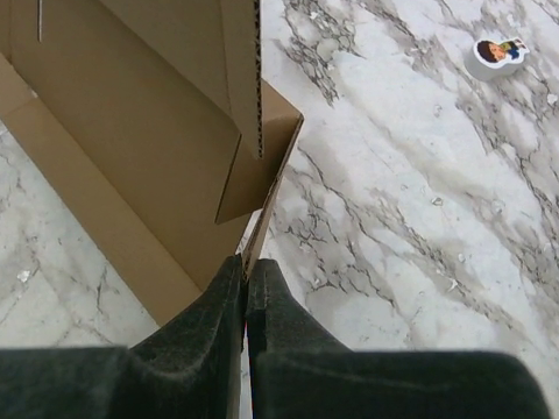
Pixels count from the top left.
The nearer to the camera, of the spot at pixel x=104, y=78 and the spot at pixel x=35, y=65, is the spot at pixel x=104, y=78.
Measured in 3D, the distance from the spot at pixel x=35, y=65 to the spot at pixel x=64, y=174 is 2.7 in.
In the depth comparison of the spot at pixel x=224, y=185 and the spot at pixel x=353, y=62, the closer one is the spot at pixel x=224, y=185.
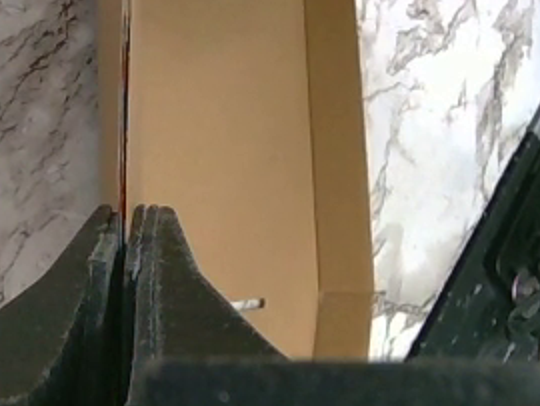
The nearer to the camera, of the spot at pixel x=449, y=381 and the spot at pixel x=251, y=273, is the spot at pixel x=449, y=381.
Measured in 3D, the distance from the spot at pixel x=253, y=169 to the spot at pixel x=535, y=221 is 9.5 in.
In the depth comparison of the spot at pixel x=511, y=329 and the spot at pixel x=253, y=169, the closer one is the spot at pixel x=253, y=169.
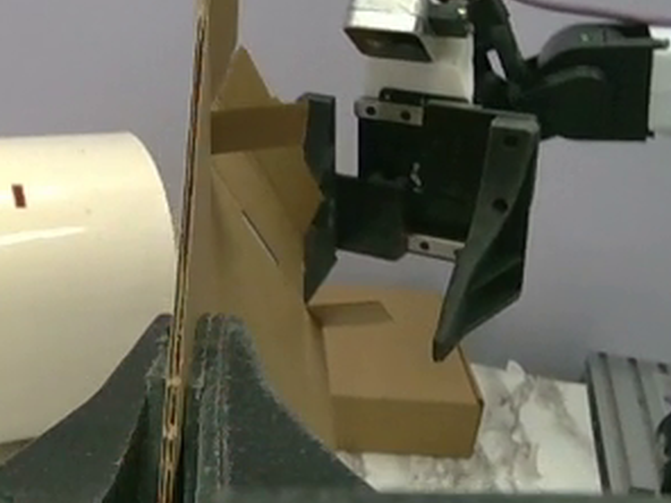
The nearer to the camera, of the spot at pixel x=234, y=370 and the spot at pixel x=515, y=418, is the spot at pixel x=234, y=370.
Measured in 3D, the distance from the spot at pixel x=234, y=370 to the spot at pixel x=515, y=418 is 30.5 in.
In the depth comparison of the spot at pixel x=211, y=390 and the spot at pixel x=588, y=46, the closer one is the spot at pixel x=211, y=390.
